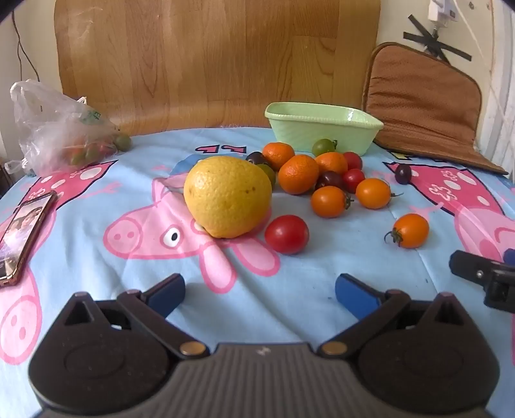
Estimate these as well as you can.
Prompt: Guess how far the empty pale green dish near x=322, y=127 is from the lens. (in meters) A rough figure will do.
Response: 0.29 m

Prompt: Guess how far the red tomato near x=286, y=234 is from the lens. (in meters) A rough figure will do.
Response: 0.16 m

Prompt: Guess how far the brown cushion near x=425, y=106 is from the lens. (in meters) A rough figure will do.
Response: 0.41 m

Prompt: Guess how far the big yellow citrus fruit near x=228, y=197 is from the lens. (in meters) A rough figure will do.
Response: 0.15 m

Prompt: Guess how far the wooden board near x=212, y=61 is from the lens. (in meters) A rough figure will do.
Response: 0.40 m

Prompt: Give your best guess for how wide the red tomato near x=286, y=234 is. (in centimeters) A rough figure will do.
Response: 3 cm

